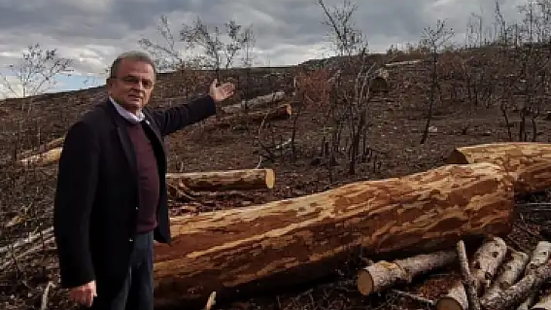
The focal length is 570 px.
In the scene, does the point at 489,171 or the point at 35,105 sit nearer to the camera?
the point at 489,171

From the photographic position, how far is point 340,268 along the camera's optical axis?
4.11 metres

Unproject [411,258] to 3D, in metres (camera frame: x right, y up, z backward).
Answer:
(0.99, -0.75, -4.15)

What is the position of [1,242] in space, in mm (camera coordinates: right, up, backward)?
(-2367, -740, -5320)

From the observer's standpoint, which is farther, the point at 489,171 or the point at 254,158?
the point at 254,158

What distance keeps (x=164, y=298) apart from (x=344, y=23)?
4.32 m

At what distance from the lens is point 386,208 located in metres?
4.25

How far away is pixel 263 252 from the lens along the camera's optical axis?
13.0 feet

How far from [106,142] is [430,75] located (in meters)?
11.0

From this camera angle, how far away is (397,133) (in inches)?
344

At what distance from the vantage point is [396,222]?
167 inches

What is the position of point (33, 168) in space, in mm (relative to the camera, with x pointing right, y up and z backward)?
(-2667, -128, -6661)

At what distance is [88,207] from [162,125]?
81 cm

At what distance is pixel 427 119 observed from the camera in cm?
909

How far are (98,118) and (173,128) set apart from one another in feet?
2.21

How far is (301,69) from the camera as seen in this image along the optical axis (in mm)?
15131

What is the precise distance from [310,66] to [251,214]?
11.6 metres

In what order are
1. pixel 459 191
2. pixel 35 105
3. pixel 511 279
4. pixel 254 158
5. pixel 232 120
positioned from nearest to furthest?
pixel 511 279
pixel 459 191
pixel 254 158
pixel 232 120
pixel 35 105

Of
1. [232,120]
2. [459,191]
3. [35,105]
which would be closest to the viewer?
[459,191]

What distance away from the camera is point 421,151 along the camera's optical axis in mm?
7399

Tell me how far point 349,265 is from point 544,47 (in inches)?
241

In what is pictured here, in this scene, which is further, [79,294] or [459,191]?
[459,191]

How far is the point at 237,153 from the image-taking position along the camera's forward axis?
27.6 feet
